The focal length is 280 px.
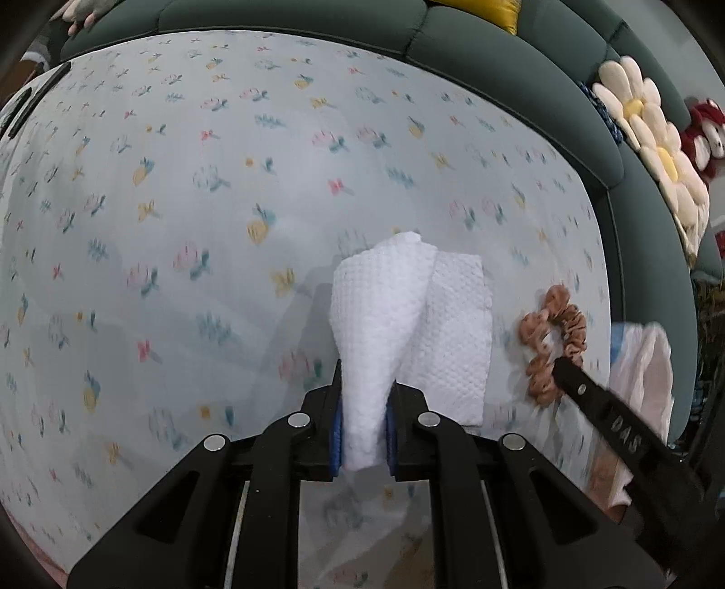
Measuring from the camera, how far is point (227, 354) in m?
0.12

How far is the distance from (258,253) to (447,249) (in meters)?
0.10

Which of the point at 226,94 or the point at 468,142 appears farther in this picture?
the point at 468,142

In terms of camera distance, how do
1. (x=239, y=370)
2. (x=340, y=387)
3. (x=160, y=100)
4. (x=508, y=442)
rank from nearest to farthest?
(x=508, y=442)
(x=340, y=387)
(x=239, y=370)
(x=160, y=100)

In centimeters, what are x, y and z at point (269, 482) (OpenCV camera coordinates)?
(-2.1, 4.3, 5.1)

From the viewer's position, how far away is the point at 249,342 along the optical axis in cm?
12.0

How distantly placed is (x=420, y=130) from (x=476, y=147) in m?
0.05

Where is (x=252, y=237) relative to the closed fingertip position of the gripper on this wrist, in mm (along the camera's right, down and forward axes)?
(-57, -64, 2)

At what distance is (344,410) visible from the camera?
88 mm

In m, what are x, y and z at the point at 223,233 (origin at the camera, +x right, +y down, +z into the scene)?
(-0.072, -0.031, 0.129)

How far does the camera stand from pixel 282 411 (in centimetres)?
11.6

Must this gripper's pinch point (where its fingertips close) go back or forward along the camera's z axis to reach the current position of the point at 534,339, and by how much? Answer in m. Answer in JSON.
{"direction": "forward", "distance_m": 0.019}

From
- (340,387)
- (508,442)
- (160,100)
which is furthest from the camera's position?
(160,100)

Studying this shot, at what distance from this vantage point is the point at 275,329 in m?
0.12

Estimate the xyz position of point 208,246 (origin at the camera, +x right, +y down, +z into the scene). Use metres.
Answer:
(-0.079, -0.024, 0.126)

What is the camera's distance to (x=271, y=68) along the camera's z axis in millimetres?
169

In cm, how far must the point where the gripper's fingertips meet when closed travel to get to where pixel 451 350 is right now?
4.7

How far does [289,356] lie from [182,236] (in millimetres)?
85

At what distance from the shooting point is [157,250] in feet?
0.39

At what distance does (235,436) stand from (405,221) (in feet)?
0.47

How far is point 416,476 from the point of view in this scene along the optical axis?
0.06 metres

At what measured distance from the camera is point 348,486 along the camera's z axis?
11.2cm

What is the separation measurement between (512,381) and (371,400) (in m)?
0.11

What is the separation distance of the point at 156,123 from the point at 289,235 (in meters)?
0.15

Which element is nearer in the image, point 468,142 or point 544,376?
point 544,376

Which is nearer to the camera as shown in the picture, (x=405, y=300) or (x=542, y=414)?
(x=405, y=300)

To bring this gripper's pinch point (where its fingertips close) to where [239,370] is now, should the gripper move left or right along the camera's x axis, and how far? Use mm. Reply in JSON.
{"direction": "left", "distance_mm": 57}
